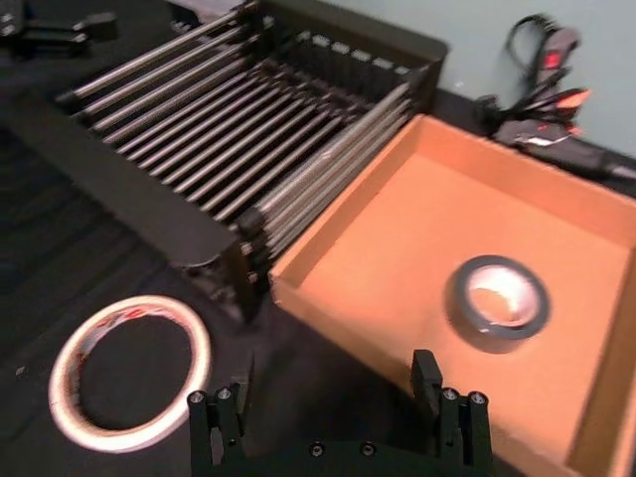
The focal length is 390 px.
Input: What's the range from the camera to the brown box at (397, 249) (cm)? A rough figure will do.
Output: Somewhere near 30 centimeters.
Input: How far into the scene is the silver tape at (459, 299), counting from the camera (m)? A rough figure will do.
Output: I'd estimate 0.24 meters.
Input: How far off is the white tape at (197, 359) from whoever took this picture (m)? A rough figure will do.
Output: Estimated at 0.24 meters.
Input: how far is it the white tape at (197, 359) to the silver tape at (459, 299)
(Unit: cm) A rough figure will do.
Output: Around 17 centimeters.
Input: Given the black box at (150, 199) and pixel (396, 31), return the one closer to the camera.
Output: The black box at (150, 199), I think.
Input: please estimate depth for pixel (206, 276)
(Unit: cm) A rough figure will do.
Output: I'd estimate 27 centimeters.
